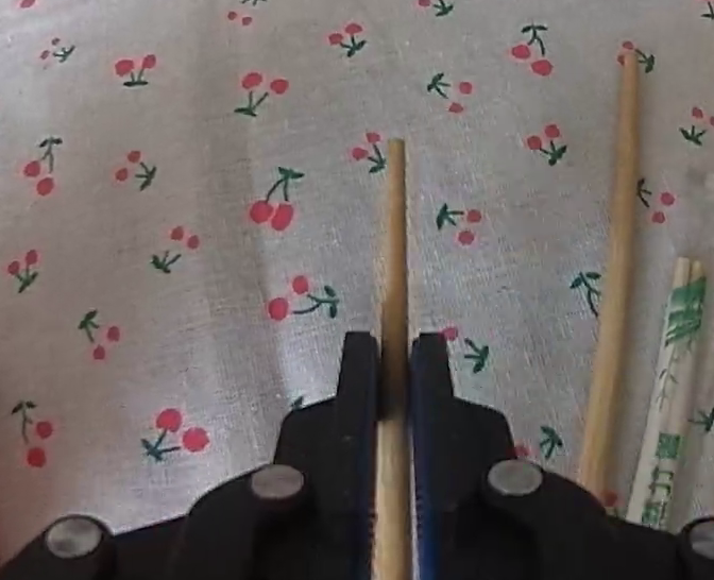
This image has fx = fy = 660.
how much deeper in the frame is point (508,166) than point (336,566)
Measure in centimetres. Answer: 9.6
Report the depth value at point (641,216). Measure in centimetres. Answer: 15.9
Point (360,77) to point (209,157), how far, in centimetres? Answer: 4.8
What's the depth to point (209,157), in centimetres? Answer: 17.3
What depth would a depth sensor at the camera report for point (333,494), in centimetres? Answer: 8.0
